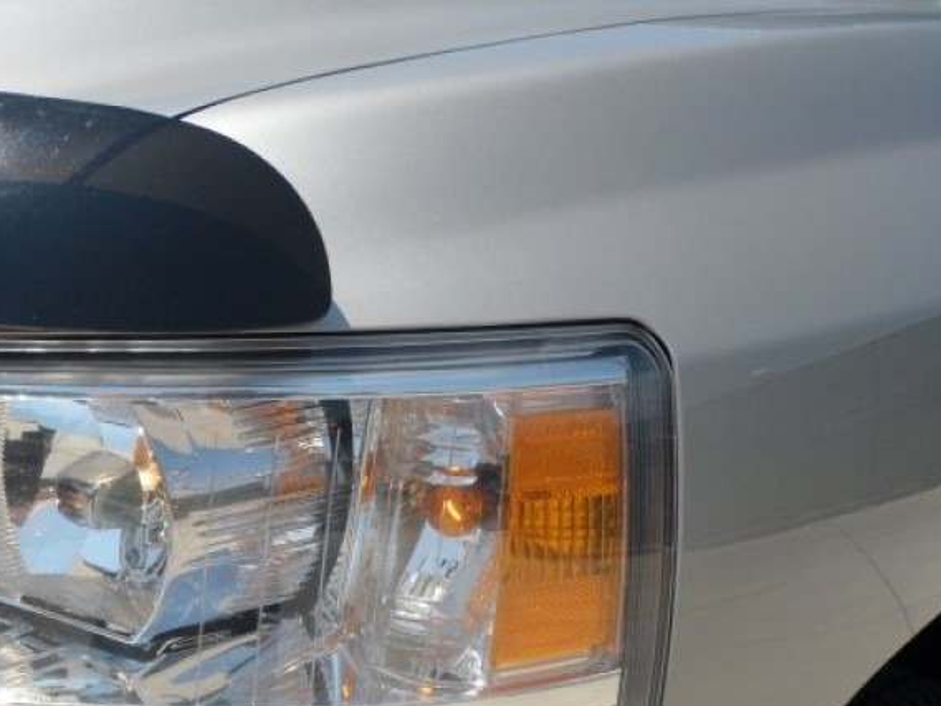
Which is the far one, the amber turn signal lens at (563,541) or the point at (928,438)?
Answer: The point at (928,438)
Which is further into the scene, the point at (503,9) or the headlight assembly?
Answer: The point at (503,9)
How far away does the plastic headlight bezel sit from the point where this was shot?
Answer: 108.2 cm
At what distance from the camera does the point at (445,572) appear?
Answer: 112.3 cm
